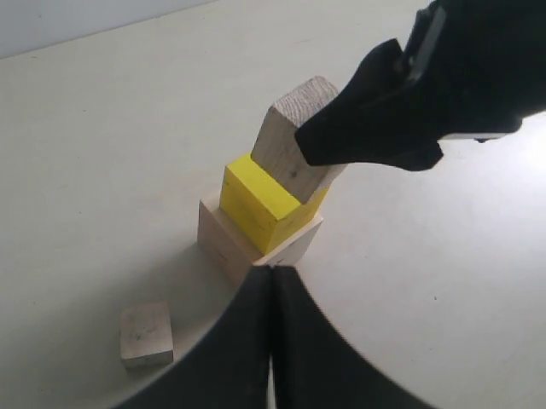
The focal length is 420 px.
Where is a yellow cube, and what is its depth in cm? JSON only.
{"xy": [262, 209], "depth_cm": 30.6}
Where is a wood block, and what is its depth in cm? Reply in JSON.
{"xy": [145, 328], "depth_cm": 33.7}
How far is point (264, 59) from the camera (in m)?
0.607
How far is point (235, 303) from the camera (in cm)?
9.2
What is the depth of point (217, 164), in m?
0.489
